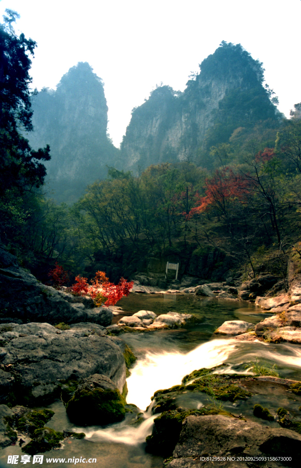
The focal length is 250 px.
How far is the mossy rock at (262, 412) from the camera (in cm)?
302.7
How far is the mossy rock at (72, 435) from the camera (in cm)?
315.9
